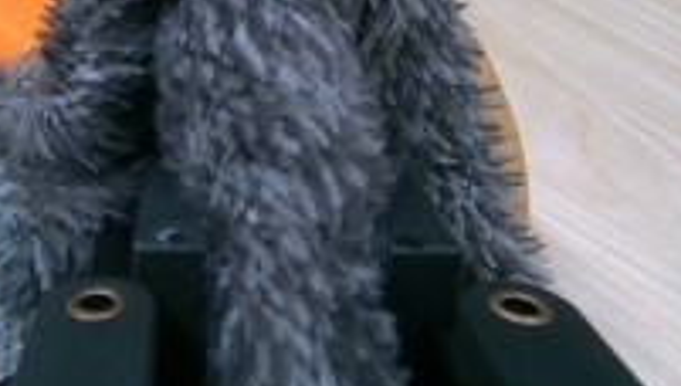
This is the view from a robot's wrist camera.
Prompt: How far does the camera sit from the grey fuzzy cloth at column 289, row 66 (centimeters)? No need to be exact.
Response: 8 cm

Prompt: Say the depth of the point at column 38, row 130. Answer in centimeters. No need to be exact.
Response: 9 cm

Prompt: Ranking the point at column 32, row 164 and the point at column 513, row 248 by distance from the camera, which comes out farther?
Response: the point at column 513, row 248

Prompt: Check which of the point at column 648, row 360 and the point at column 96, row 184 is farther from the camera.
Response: the point at column 648, row 360

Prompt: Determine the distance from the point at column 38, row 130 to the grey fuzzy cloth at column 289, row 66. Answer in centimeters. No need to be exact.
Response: 3 cm

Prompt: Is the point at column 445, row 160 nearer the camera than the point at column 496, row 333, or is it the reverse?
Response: the point at column 496, row 333

